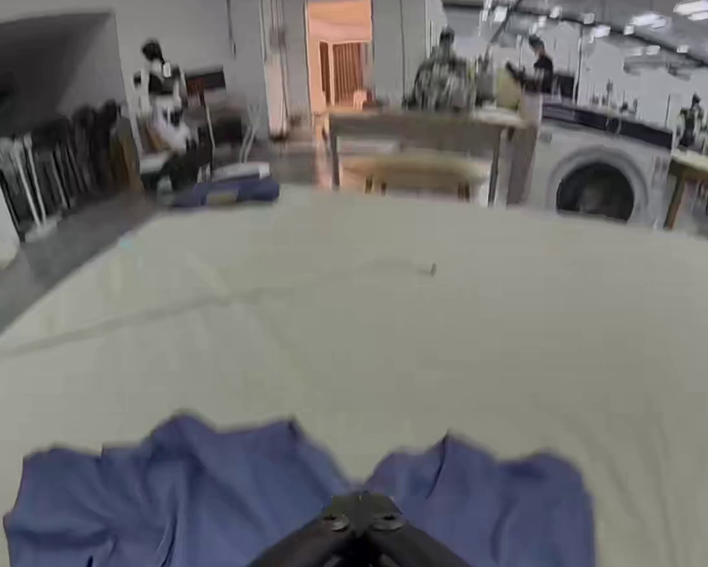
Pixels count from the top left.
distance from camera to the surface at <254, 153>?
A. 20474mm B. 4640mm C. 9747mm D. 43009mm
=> B
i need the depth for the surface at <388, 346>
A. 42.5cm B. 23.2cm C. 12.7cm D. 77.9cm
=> A
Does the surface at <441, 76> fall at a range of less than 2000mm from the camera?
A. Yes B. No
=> A
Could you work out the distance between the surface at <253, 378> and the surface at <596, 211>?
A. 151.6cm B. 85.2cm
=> A
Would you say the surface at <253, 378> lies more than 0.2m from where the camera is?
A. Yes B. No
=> A
